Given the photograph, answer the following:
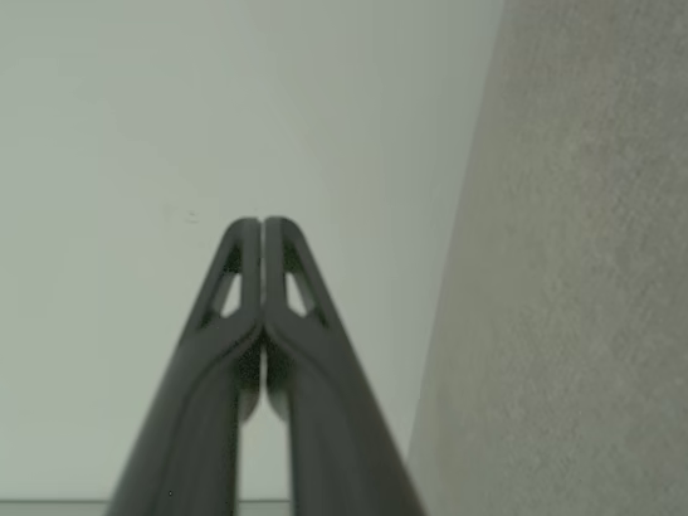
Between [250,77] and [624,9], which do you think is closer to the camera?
[624,9]

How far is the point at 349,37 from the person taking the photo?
54.8 cm

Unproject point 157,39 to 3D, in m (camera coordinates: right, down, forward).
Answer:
(-0.169, -0.199, 0.528)

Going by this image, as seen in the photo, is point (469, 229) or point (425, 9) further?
point (425, 9)

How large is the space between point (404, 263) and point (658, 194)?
469 mm

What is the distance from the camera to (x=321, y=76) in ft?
1.85

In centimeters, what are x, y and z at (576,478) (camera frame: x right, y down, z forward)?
(9.5, 9.1, 27.7)

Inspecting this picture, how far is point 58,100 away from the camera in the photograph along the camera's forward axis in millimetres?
541

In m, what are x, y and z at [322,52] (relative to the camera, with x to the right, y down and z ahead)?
(-0.020, -0.189, 0.552)

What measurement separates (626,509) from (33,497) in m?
0.81

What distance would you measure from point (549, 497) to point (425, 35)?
1.314ft

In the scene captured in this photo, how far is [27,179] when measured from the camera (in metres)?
0.58

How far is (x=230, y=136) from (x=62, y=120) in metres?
0.16

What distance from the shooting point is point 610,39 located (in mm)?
238

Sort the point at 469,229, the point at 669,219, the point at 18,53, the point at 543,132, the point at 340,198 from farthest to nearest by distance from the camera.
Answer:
the point at 340,198, the point at 18,53, the point at 469,229, the point at 543,132, the point at 669,219

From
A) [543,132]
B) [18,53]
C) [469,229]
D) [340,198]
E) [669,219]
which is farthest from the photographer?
[340,198]

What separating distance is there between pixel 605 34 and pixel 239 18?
370 millimetres

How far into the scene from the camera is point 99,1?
1.651 ft

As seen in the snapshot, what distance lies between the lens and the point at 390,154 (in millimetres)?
612

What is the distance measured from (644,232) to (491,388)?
163mm

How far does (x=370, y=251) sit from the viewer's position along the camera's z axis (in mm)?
670

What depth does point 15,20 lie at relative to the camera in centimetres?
49.8

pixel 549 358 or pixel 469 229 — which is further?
pixel 469 229
